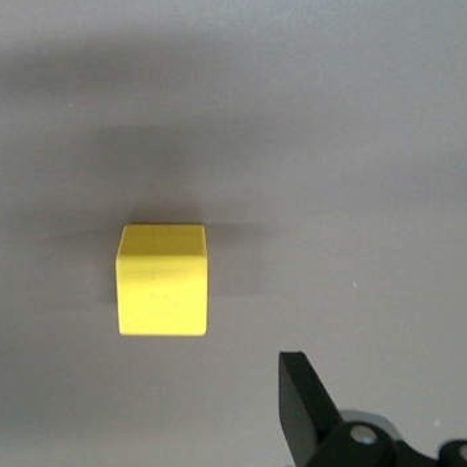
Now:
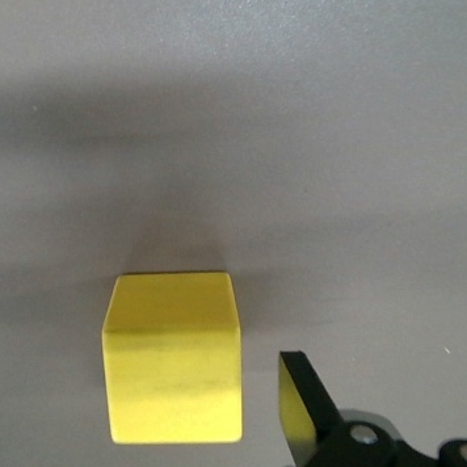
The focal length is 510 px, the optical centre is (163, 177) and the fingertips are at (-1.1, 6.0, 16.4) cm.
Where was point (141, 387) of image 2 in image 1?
[140, 297]
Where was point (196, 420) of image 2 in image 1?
[176, 320]
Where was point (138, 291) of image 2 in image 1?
[139, 235]
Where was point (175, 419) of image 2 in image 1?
[162, 319]
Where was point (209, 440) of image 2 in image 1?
[185, 333]
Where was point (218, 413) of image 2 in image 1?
[190, 315]
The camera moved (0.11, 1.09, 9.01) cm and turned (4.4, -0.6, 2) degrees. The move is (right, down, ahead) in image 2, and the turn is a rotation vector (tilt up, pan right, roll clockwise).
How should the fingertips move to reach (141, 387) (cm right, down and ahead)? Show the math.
Match in image 1: (140, 297)
Lens distortion: small
Without the rotation = (140, 297) rotated by (-4.4, 0.6, -2) degrees = (150, 340)
Disparity in y = 340 - 387 = -47 px
Pixels from centre = 340 - 177 = 163 px
Depth = (focal length · move down - pixels from centre · move ahead) / disparity = (510 · 1.09 - 163 · 9.01) / (-47) = (555.9 - 1468.63) / (-47) = -912.73 / (-47) = 19.4 cm
Right of the camera = (x - centre x) · depth / focal length = (141 - 163) · 19.4 / 510 = -0.8 cm
Down from the camera = (y - centre y) · depth / focal length = (387 - 177) · 19.4 / 510 = 8.0 cm
Offset = (right, down, depth) - fingertips = (-0.8, 8.0, 19.4) - (-1.1, 6.0, 16.4) = (0.3, 2.0, 3.0) cm
Between the fingers? no
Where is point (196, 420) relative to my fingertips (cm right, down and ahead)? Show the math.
Match in image 1: (176, 320)
Lens distortion: small
Without the rotation = (176, 320) rotated by (-4.4, 0.6, -2) degrees = (188, 363)
Disparity in y = 363 - 420 = -57 px
Pixels from centre = 363 - 177 = 186 px
Depth = (focal length · move down - pixels from centre · move ahead) / disparity = (510 · 1.09 - 186 · 9.01) / (-57) = (555.9 - 1675.86) / (-57) = -1119.96 / (-57) = 19.6 cm
Right of the camera = (x - centre x) · depth / focal length = (196 - 163) · 19.6 / 510 = 1.3 cm
Down from the camera = (y - centre y) · depth / focal length = (420 - 177) · 19.6 / 510 = 9.3 cm
Offset = (right, down, depth) - fingertips = (1.3, 9.3, 19.6) - (-1.1, 6.0, 16.4) = (2.4, 3.3, 3.2) cm
Between the fingers? no
